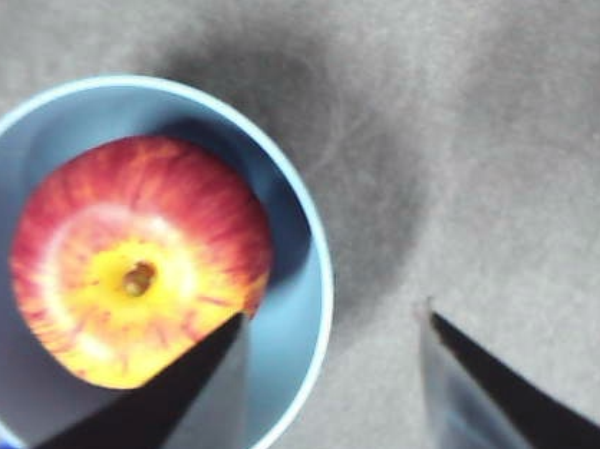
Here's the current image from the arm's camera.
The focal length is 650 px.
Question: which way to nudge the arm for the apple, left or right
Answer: Left.

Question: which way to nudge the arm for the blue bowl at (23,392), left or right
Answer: Left.

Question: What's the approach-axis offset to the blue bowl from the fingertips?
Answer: 6.7 cm.

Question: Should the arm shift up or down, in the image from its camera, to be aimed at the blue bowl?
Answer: Down.

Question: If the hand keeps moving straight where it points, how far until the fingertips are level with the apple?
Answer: 5.8 cm.

